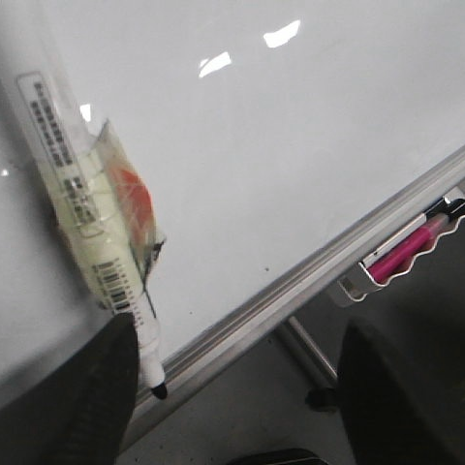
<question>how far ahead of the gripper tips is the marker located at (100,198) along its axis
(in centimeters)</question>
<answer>3 cm</answer>
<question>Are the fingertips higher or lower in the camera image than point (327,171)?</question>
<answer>lower</answer>
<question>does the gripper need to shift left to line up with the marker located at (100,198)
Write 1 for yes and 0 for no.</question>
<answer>1</answer>
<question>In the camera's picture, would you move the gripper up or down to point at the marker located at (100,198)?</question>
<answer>up</answer>
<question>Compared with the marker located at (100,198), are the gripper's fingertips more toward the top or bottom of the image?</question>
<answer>bottom</answer>
